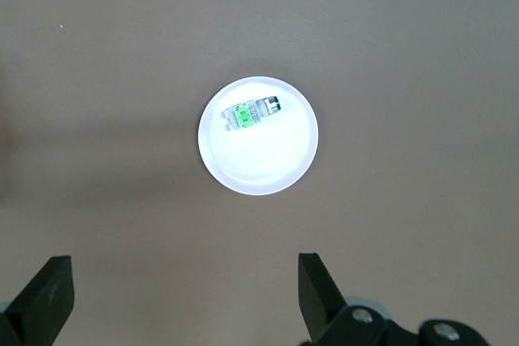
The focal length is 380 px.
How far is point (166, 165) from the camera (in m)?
0.613
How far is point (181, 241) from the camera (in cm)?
62.8
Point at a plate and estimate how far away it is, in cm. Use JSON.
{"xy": [259, 160], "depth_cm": 60.8}
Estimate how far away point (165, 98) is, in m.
0.601
